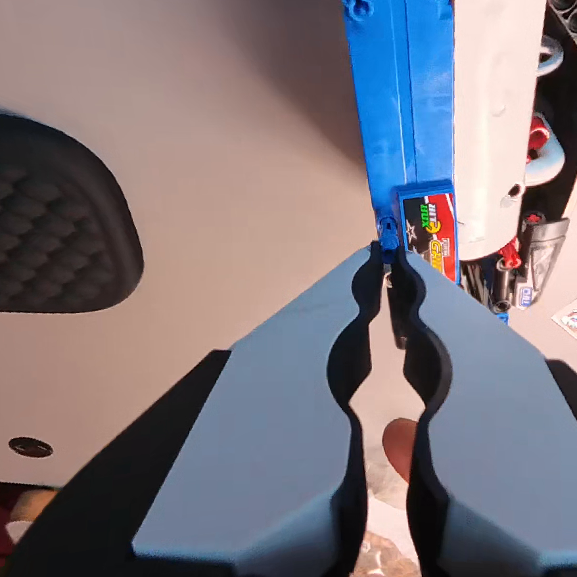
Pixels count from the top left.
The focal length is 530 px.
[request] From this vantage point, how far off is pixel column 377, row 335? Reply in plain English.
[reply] Looking through the camera, pixel column 377, row 335 is about 374 millimeters away.
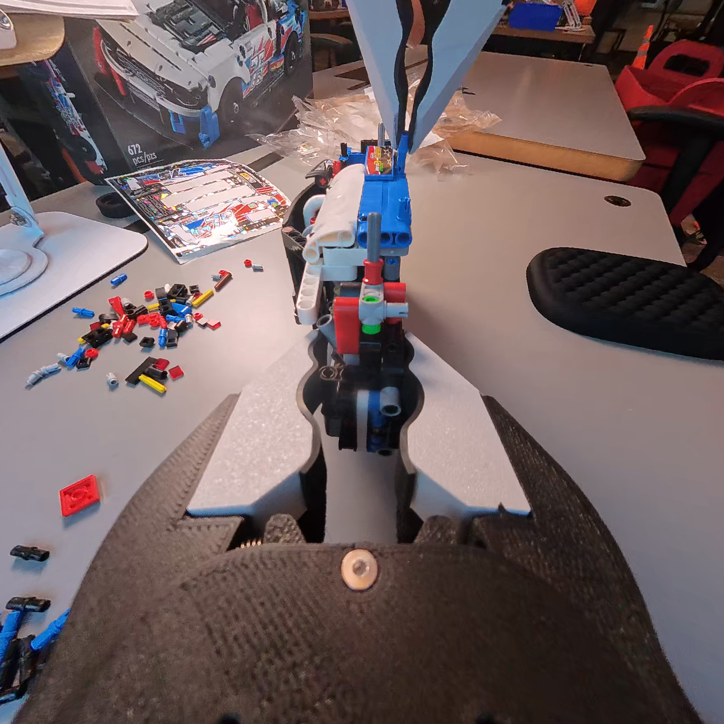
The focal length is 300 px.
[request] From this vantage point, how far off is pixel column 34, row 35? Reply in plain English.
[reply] Looking through the camera, pixel column 34, row 35 is about 240 millimeters away.
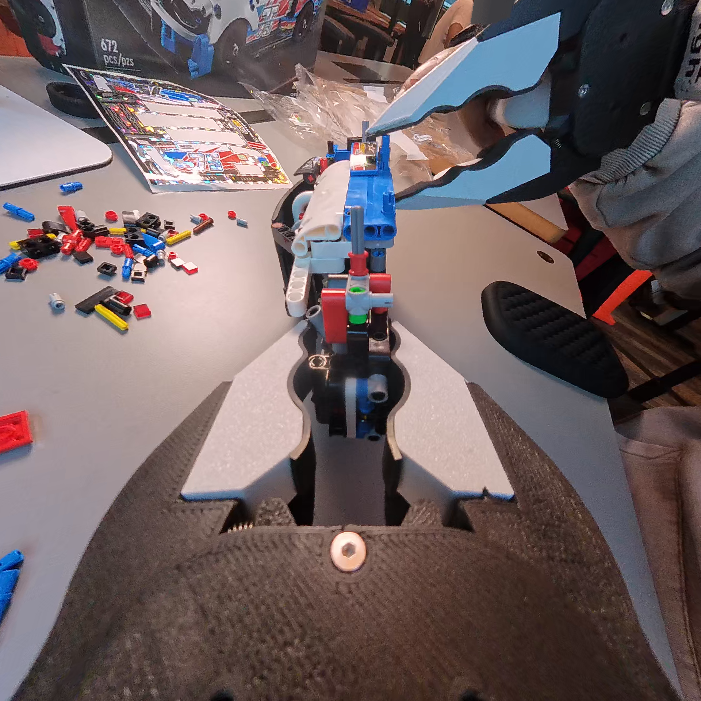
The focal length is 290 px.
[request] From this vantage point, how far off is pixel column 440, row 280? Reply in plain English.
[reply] Looking through the camera, pixel column 440, row 280 is about 359 millimeters away.
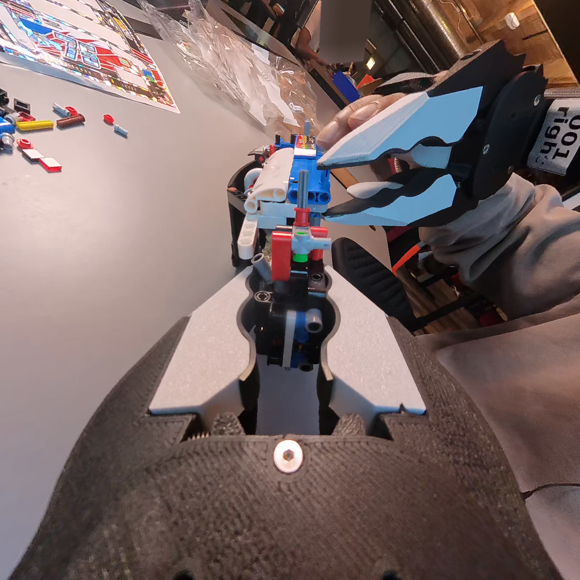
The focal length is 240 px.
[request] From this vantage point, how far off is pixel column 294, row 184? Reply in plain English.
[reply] Looking through the camera, pixel column 294, row 184 is about 126 millimeters away.
